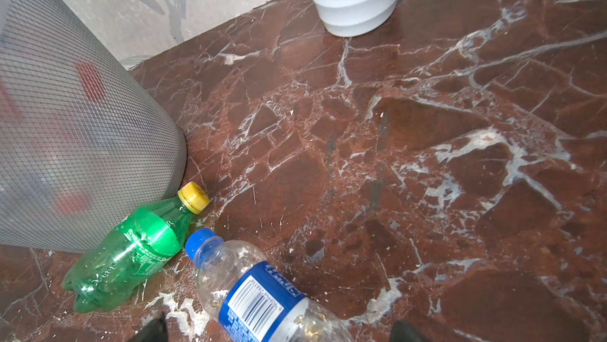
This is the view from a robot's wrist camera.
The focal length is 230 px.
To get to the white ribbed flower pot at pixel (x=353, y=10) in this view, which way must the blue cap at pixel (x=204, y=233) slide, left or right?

Right.

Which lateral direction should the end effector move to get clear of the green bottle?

Right.

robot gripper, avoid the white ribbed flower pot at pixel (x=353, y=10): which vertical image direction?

Down.

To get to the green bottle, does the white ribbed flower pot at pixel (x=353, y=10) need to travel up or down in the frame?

Down.

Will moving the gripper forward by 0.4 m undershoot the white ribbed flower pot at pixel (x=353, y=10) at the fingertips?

Nope.

